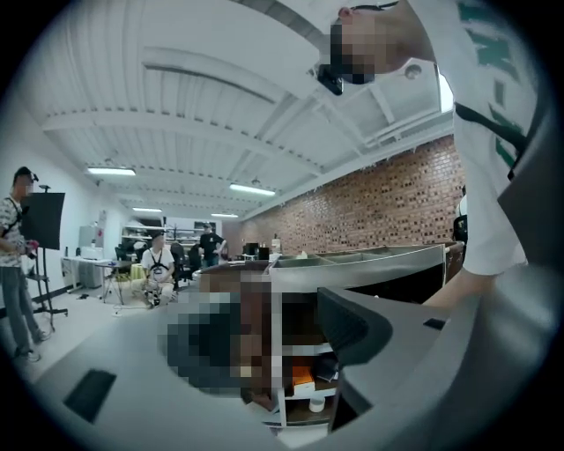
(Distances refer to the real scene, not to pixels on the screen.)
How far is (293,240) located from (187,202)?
3585 mm

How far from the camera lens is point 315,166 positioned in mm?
2920

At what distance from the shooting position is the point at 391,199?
1.79m

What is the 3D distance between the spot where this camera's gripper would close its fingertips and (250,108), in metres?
2.12

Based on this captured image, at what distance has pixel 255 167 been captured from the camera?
115.63 inches

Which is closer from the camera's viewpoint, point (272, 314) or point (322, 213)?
point (272, 314)

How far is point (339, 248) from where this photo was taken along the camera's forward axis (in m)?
2.57

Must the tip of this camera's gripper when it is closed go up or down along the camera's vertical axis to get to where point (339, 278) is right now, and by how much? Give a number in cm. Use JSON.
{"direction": "down", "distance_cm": 11.3}

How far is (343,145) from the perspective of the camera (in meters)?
2.23

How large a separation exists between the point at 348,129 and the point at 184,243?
17.909 feet

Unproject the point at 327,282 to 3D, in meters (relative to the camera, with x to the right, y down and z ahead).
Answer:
(0.138, 0.176, 0.364)

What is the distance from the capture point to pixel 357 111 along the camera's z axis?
141.9 cm

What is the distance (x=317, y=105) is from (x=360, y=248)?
230.6 cm

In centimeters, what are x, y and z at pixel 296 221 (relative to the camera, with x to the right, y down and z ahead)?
(43.9, -5.4, 372.0)

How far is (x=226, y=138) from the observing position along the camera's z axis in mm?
1733

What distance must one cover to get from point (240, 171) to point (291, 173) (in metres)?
1.28

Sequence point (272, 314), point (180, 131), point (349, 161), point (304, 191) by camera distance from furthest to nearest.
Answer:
1. point (304, 191)
2. point (349, 161)
3. point (180, 131)
4. point (272, 314)

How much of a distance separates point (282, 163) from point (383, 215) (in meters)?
2.27

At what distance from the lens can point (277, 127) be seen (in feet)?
5.98

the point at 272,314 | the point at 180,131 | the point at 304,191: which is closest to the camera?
the point at 272,314

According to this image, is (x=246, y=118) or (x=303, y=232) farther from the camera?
(x=303, y=232)

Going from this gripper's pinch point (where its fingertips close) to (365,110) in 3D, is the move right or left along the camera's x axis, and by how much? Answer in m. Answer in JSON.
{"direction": "right", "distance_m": 1.208}

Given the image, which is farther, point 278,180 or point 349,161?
point 278,180

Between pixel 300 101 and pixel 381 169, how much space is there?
173.4cm

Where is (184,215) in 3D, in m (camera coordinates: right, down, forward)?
(-3.340, -0.280, 4.019)

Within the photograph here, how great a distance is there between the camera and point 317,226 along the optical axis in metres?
3.09

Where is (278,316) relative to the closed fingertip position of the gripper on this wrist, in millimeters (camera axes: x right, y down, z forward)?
(-17, 229, 243)
